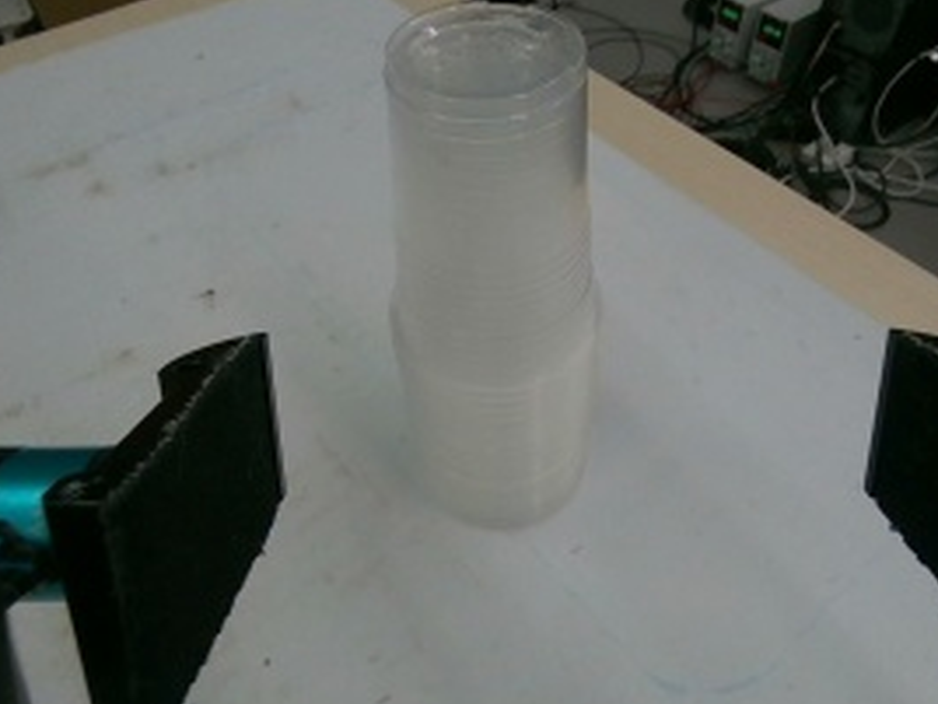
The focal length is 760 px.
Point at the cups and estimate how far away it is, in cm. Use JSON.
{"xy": [491, 271], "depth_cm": 20.2}
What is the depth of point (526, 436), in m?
0.251
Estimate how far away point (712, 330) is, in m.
0.356
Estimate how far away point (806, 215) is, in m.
0.428
